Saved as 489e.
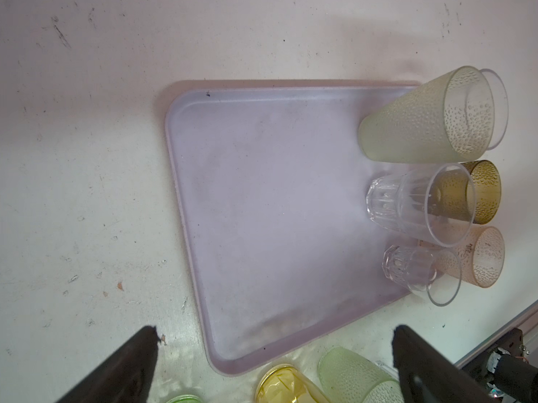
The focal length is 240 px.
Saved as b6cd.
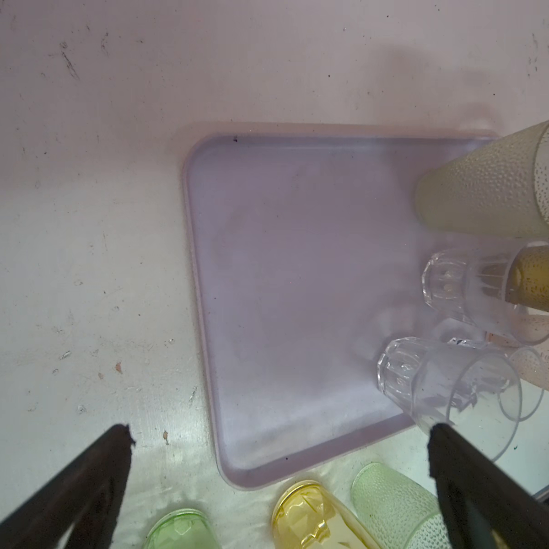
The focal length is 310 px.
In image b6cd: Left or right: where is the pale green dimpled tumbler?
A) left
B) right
B) right
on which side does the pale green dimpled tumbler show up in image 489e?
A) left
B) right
B) right
